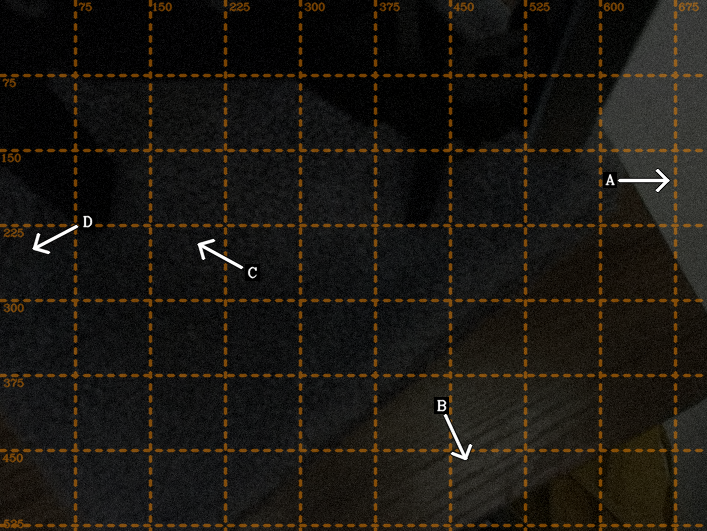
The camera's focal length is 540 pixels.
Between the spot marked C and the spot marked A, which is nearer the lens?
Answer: The spot marked C
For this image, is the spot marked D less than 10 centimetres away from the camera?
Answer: No
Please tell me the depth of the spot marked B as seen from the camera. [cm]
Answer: Around 17.2 centimetres
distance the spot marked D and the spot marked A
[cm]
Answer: Around 108.5 centimetres
